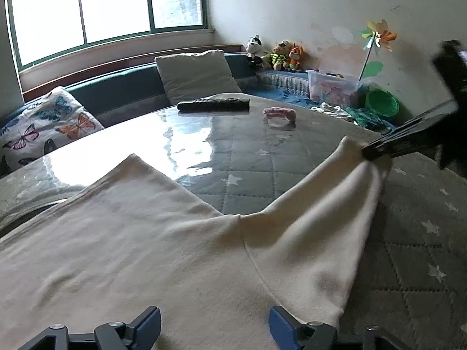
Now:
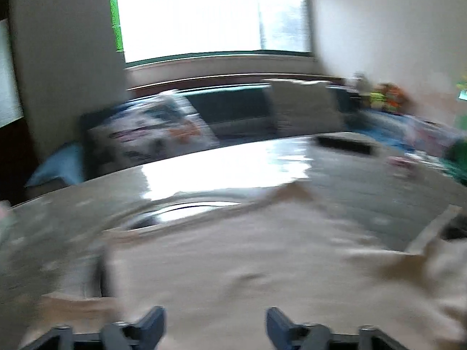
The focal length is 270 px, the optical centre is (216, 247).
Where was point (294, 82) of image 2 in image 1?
[184, 56]
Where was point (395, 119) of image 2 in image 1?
[295, 76]
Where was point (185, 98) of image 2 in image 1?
[75, 91]
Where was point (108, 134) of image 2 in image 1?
[2, 144]
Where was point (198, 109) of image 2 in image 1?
[88, 100]
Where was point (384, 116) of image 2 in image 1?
[284, 74]
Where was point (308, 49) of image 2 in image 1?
[203, 21]
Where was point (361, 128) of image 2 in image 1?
[261, 90]
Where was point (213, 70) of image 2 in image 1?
[105, 57]
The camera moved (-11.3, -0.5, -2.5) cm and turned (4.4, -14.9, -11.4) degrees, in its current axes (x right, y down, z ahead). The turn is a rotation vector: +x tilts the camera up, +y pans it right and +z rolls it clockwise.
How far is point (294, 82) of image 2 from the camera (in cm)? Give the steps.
Same point in image 1: (184, 56)
Lens distortion: too large to triangulate
Depth by eye ≈ 168.7 cm
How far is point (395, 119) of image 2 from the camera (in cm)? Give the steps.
Same point in image 1: (295, 76)
Lens distortion: too large to triangulate
Depth by eye ≈ 159.1 cm
